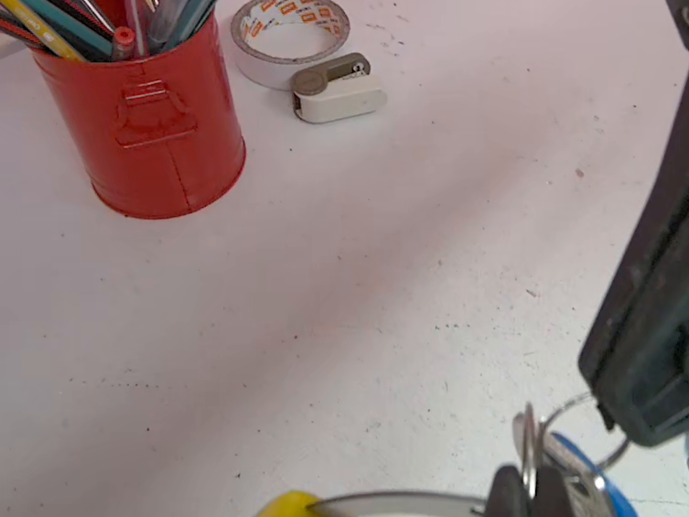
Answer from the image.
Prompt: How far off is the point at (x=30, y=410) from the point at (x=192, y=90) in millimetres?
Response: 168 millimetres

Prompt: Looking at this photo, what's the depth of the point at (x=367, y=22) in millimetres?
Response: 546 millimetres

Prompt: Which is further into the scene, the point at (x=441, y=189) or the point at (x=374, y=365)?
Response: The point at (x=441, y=189)

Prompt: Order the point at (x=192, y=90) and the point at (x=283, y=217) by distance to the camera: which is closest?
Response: The point at (x=192, y=90)

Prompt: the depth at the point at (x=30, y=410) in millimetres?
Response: 375 millimetres

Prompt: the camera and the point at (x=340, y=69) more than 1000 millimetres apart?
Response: No

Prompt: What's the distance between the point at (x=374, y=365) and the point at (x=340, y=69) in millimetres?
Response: 219 millimetres

